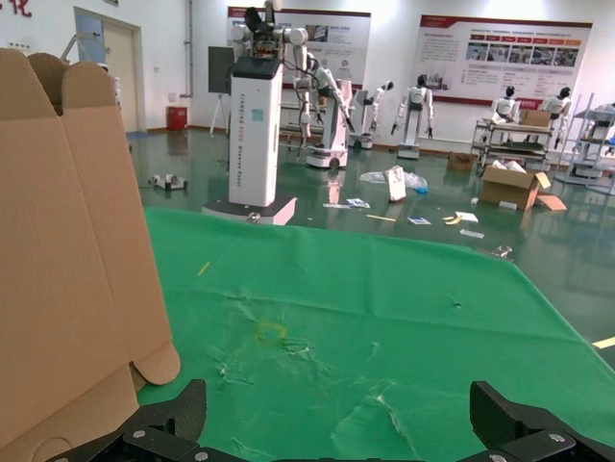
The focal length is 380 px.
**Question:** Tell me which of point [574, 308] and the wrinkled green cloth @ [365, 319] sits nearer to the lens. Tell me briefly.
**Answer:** Going with the wrinkled green cloth @ [365, 319].

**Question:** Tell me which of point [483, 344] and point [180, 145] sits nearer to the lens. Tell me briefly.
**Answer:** Going with point [483, 344].

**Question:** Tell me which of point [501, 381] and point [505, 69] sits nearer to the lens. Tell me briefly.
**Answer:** Going with point [501, 381].

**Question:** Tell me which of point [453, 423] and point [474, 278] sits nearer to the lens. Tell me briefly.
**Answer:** Going with point [453, 423].

